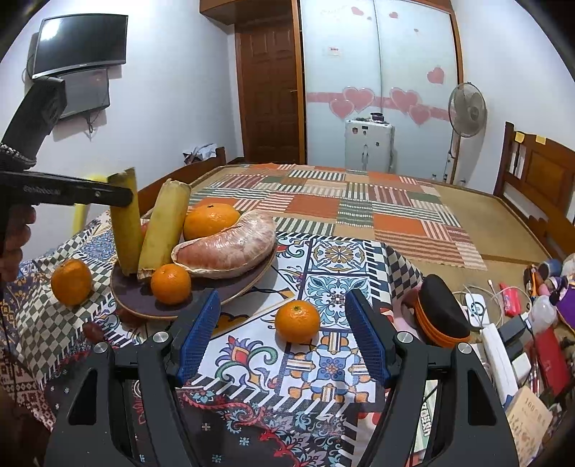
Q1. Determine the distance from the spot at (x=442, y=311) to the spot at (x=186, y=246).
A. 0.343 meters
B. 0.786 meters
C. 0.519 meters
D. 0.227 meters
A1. A.

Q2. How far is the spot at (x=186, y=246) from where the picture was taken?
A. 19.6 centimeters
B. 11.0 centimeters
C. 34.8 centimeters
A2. A.

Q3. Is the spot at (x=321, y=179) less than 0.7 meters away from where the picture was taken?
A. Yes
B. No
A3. B.

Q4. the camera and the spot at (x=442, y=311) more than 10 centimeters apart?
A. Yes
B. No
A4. A.

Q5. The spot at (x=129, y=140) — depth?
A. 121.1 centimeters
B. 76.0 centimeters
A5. A.

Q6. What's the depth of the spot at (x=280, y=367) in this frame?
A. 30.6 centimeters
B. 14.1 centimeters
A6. B.

